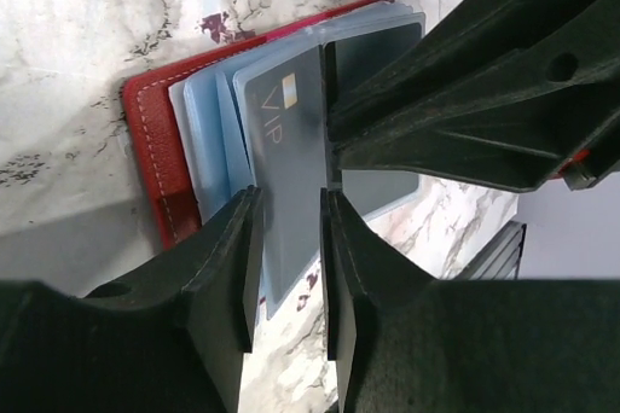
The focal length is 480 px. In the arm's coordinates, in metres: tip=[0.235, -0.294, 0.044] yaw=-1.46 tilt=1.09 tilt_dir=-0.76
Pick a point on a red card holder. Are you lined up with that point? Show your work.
Red card holder: pixel (151, 120)
Going straight down, the gripper lands at: (217, 181)
Gap right in the picture ≈ -0.030 m
Gap up in the picture ≈ 0.028 m
Picture right, in the arm's axes = (cos(yaw), sin(yaw)) = (cos(-1.46), sin(-1.46)) = (0.111, -0.994)
Picture up, in the arm's axes = (-sin(yaw), cos(yaw)) = (0.994, 0.111)
Move = gap right · picture right + gap up · picture up = -0.030 · (0.111, -0.994) + 0.028 · (0.994, 0.111) = (0.025, 0.033) m
Target = tip + move = (0.235, -0.294) + (0.025, 0.033) = (0.260, -0.261) m
Length of the move = √(0.025² + 0.033²) = 0.041 m
Lined up (within 0.02 m)? 0.041 ≥ 0.02, so no
